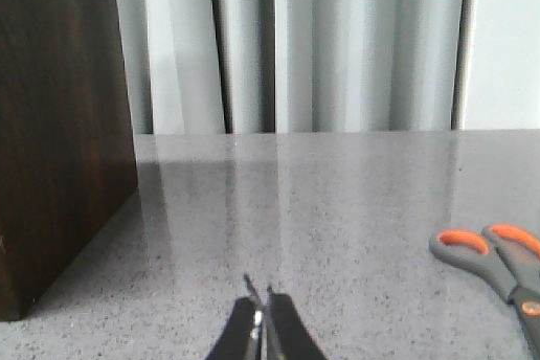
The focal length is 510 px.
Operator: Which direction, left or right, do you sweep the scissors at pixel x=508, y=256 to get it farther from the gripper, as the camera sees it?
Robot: right
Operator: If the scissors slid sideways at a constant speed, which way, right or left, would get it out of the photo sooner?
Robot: right
